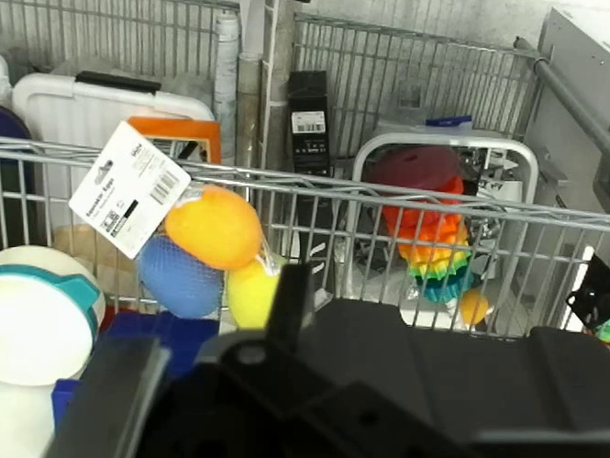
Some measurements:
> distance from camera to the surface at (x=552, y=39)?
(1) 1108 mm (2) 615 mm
1
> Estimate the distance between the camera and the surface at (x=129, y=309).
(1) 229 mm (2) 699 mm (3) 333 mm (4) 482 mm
2
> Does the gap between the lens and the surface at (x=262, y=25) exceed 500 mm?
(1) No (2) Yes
2
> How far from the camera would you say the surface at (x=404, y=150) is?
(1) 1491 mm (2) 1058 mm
2
